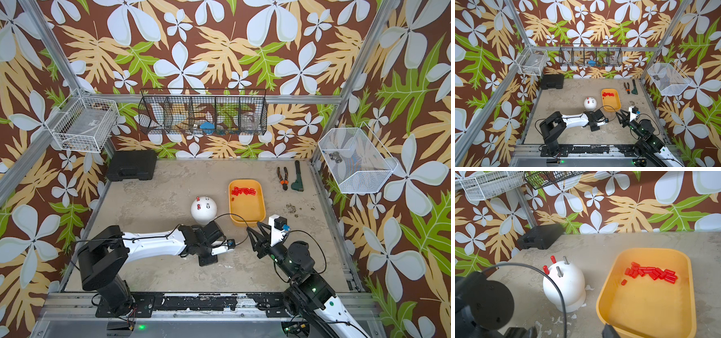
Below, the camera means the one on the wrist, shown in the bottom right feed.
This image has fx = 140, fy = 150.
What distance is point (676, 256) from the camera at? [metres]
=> 0.376 meters
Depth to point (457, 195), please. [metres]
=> 0.558 meters
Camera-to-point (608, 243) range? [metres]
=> 0.614 meters
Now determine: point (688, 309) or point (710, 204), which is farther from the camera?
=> Point (710, 204)
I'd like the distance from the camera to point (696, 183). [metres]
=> 0.496 meters
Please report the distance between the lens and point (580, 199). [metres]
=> 0.694 meters
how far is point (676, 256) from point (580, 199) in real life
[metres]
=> 0.489 meters
